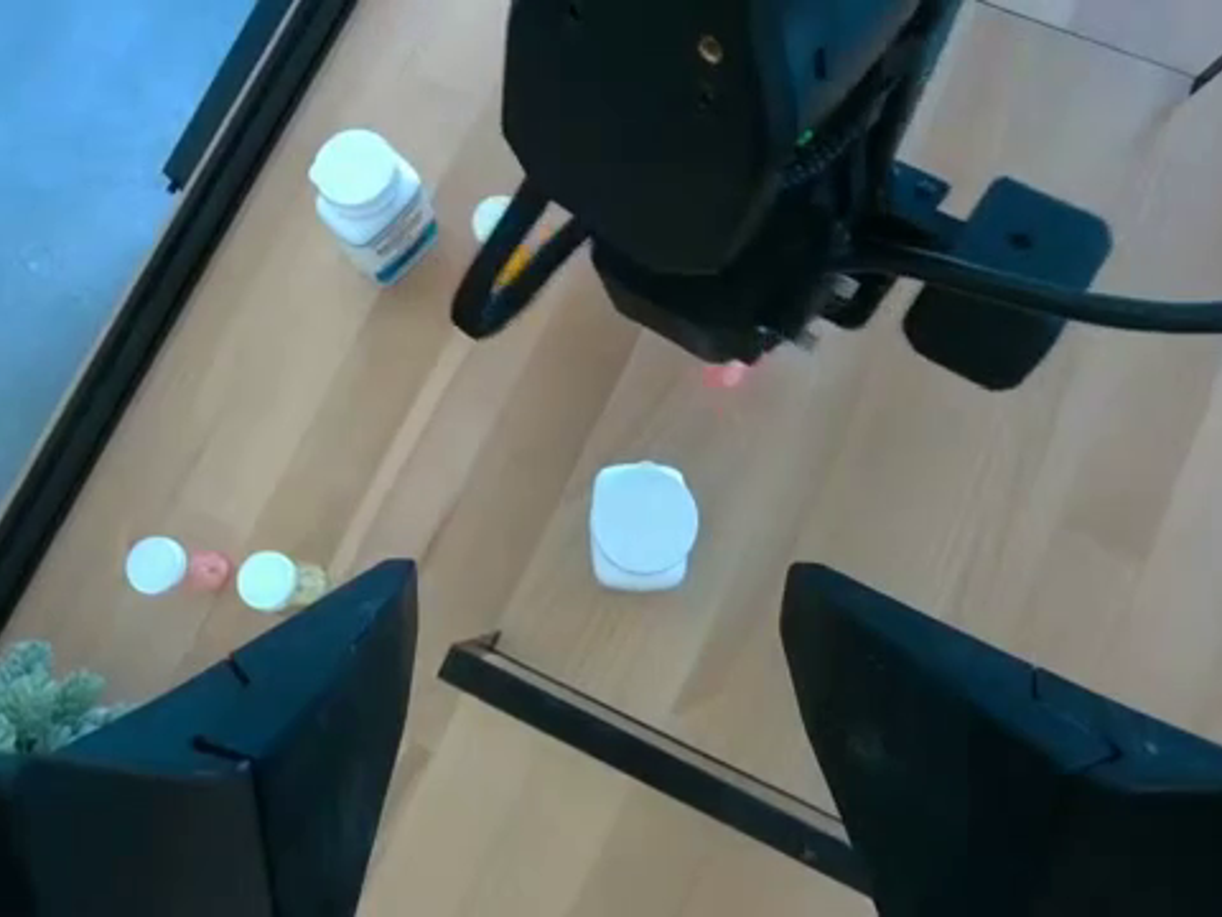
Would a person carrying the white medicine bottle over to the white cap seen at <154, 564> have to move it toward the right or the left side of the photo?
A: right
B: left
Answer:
B
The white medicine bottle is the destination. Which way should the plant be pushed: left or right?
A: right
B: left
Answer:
A
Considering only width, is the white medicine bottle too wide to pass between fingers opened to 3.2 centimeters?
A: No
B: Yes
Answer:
B
